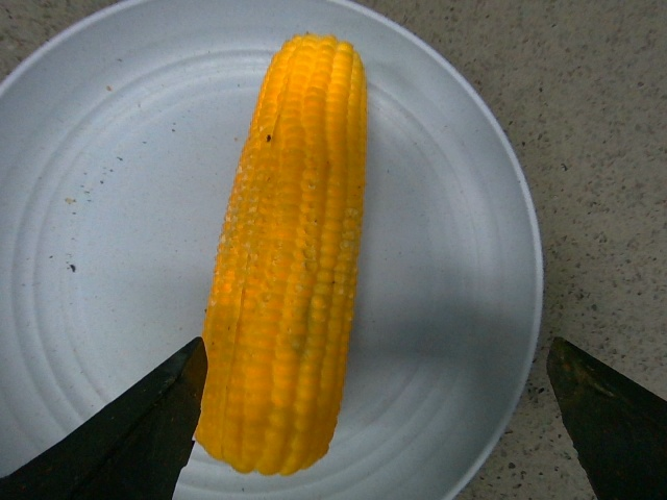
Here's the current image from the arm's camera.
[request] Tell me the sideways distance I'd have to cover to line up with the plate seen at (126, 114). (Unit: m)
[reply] About 0.094 m left, I think.
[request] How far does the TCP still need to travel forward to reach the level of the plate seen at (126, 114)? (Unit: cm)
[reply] That'd be 10.1 cm.
